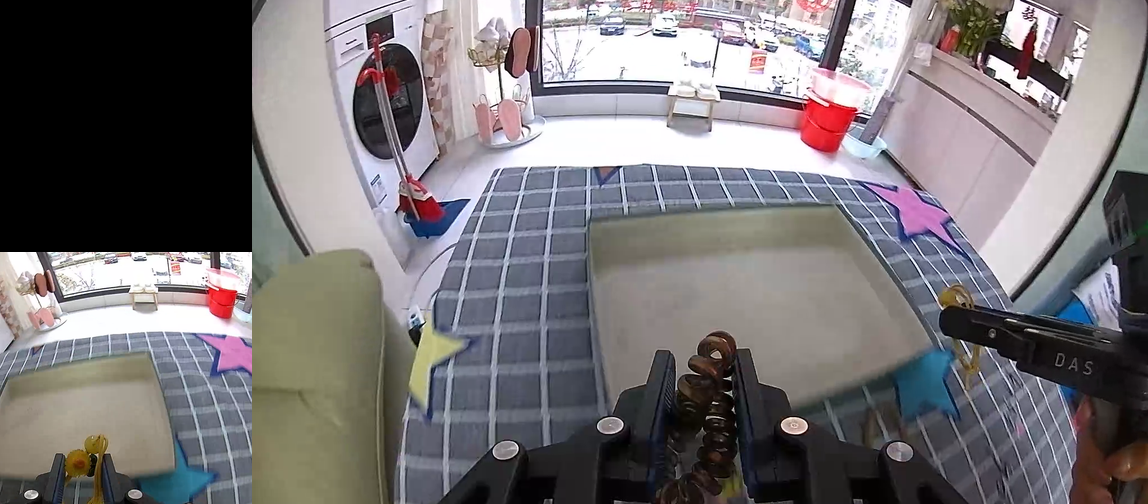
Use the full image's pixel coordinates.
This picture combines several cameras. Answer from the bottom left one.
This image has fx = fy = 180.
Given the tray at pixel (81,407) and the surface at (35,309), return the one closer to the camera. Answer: tray at pixel (81,407)
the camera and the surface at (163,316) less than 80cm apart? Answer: No
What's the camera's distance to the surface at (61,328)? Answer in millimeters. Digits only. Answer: 1696
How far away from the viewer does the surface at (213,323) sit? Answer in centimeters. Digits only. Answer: 153.9
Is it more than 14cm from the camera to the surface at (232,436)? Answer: Yes
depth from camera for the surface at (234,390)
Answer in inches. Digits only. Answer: 11.6
